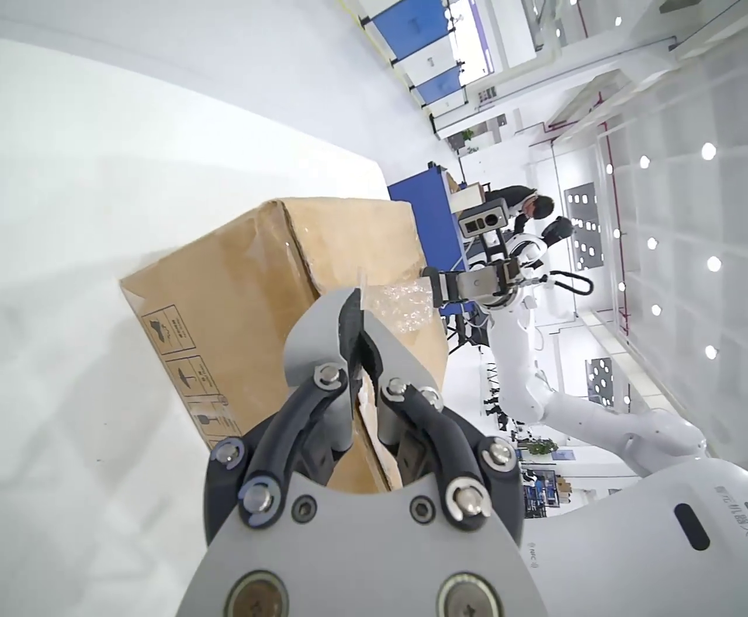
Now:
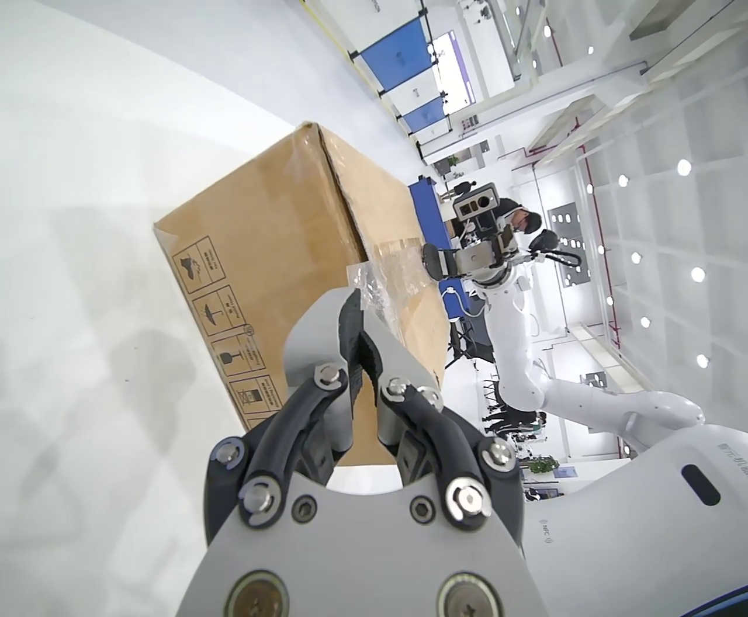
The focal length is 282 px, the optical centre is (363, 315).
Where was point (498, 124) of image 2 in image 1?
[517, 97]
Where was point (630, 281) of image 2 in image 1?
[644, 267]
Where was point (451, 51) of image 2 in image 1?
[470, 16]
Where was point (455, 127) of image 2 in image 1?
[471, 99]
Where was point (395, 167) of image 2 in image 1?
[405, 143]
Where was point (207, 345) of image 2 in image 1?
[184, 404]
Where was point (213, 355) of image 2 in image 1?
[191, 414]
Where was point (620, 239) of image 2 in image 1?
[637, 223]
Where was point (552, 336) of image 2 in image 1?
[560, 320]
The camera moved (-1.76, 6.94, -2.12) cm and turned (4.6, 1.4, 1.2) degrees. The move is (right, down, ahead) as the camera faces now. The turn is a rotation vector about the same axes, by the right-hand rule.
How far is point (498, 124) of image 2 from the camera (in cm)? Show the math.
In image 1: (517, 97)
Lens distortion: too large to triangulate
Estimated depth ≈ 505.8 cm
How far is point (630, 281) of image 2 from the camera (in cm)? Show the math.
In image 1: (644, 267)
Lens distortion: too large to triangulate
Estimated depth ≈ 554.6 cm
